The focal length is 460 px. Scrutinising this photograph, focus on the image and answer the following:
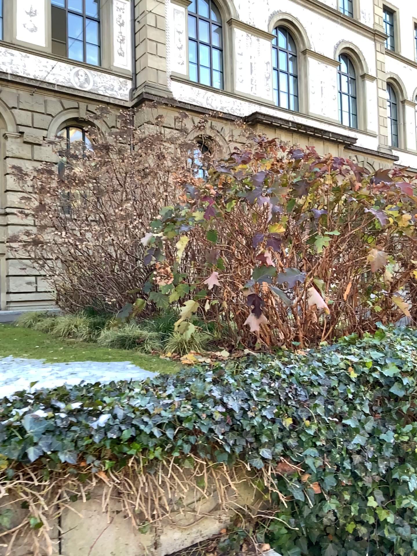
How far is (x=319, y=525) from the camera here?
6.66ft

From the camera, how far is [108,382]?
2.22 meters

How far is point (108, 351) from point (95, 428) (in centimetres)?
304

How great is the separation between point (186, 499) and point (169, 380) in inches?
22.2

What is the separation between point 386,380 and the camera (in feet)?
8.20

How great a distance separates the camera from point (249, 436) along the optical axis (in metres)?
1.94

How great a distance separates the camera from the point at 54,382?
89.4 inches

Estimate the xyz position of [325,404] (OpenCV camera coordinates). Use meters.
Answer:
(0.56, 0.63, 2.19)

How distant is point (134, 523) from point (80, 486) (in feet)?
0.97

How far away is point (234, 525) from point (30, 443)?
959 millimetres

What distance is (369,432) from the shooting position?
87.4 inches

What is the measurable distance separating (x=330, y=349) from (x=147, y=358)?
74.7 inches

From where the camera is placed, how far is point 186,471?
5.94ft

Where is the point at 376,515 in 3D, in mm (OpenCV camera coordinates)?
(780, 1126, 2139)

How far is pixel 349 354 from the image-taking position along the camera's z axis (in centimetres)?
262

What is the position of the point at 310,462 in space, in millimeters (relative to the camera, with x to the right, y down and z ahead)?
(443, 820, 1982)

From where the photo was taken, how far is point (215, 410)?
1.89m
